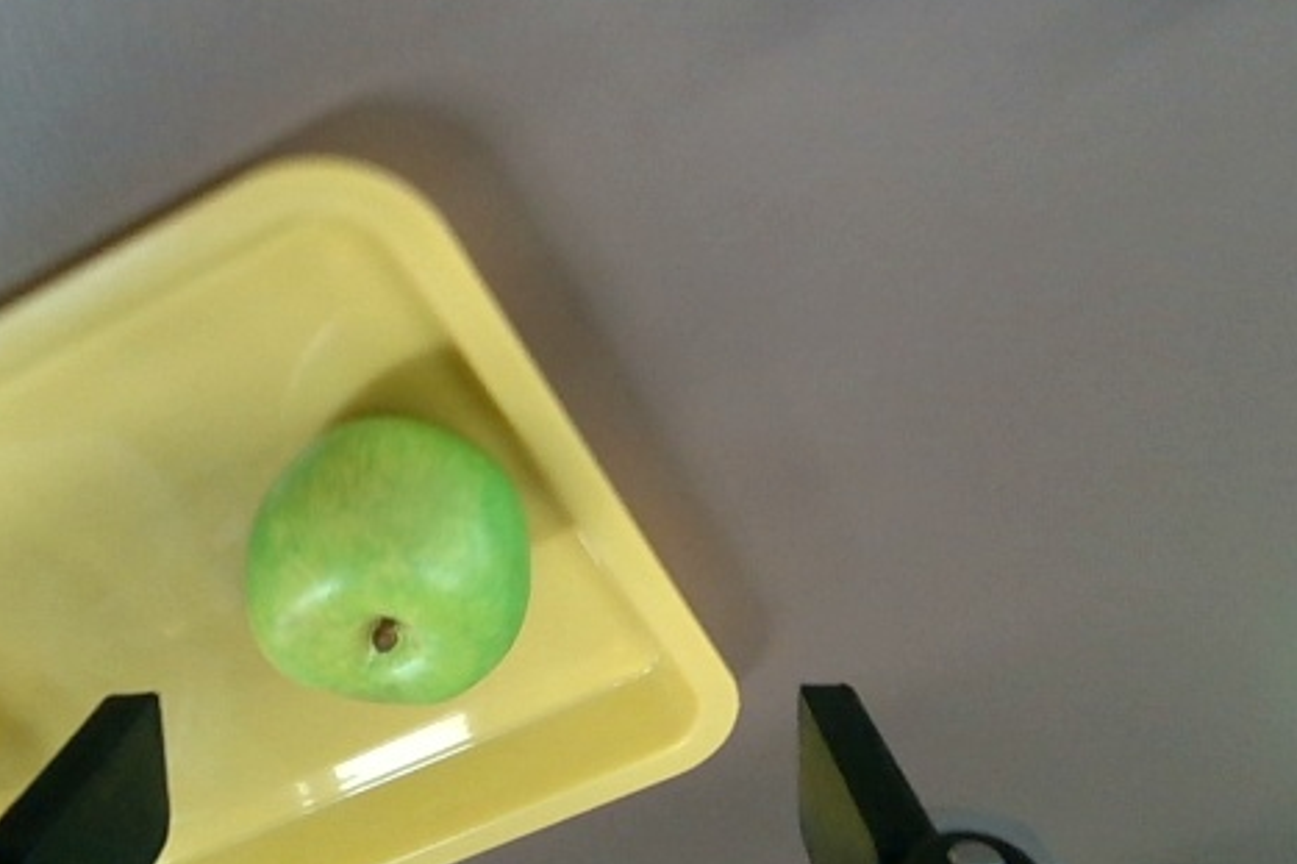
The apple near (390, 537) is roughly 77 millimetres across.
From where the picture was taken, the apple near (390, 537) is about 286 millimetres away.
